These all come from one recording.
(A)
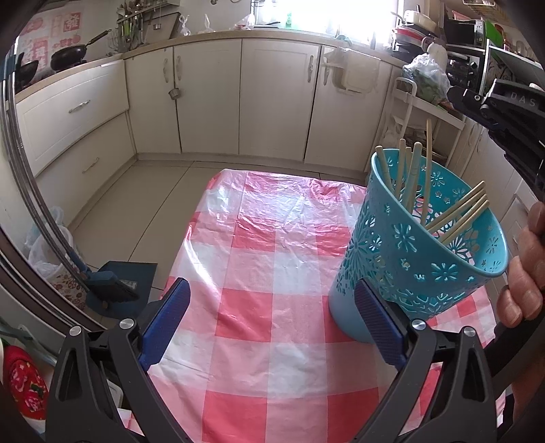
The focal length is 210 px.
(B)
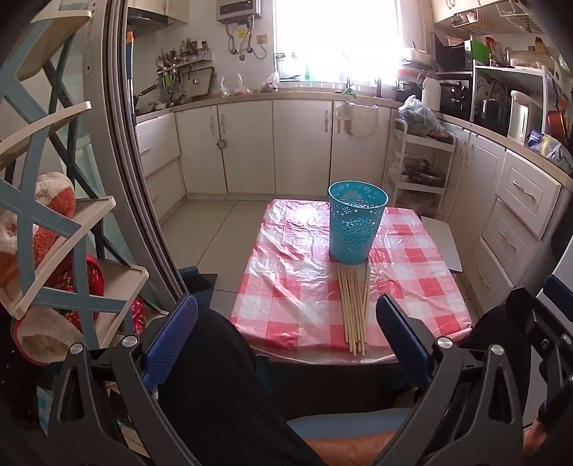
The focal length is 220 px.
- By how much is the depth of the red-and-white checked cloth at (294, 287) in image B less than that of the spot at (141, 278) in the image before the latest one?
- 189 millimeters
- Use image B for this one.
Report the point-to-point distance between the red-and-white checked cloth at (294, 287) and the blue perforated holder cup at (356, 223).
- Around 180 millimeters
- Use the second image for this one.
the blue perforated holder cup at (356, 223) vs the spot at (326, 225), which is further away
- The spot at (326, 225)
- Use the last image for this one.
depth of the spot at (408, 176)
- Around 1108 millimeters
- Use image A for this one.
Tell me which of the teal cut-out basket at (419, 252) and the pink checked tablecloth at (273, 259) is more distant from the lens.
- The pink checked tablecloth
